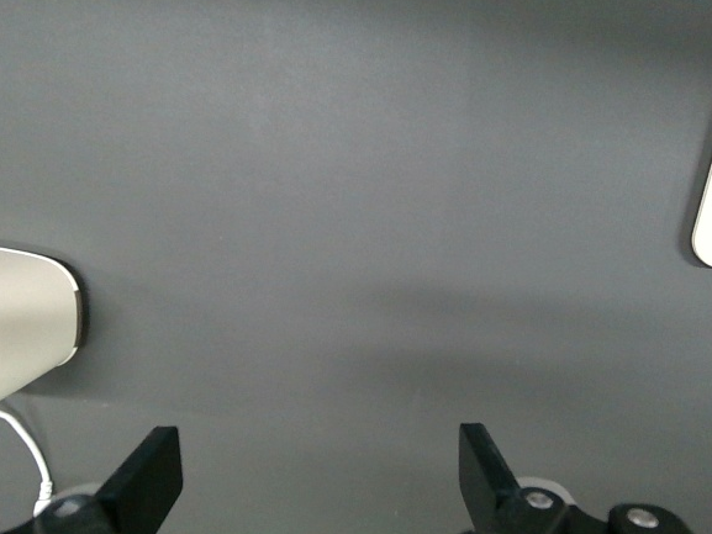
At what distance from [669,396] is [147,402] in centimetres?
63.1

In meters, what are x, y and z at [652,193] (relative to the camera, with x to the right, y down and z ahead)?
(0.320, -0.080, 0.517)

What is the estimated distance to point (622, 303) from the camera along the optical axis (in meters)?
0.54

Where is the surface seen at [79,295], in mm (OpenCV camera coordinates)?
(-322, 33, 550)

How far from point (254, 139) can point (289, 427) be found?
13.51 inches

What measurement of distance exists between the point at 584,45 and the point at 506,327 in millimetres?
309

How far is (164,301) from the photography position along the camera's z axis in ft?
1.83

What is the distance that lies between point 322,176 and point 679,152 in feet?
1.25

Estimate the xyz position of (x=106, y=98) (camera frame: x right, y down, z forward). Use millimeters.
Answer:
(-269, -183, 514)

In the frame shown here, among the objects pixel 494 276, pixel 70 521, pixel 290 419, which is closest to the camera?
pixel 70 521

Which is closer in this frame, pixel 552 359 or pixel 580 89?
pixel 580 89

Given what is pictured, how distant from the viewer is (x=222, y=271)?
549 mm

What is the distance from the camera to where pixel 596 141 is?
0.51 meters

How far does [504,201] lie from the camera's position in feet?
1.72

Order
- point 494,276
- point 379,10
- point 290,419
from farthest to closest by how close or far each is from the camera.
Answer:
1. point 290,419
2. point 494,276
3. point 379,10

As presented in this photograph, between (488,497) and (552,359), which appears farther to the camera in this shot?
(552,359)

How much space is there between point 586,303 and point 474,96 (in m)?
0.26

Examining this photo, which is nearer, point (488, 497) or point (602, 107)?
point (488, 497)

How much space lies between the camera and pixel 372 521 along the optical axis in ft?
2.00

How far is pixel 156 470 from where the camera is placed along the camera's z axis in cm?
13.2

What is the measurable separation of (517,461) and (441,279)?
253 mm

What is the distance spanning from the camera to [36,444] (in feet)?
1.96

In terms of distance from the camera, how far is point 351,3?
488mm
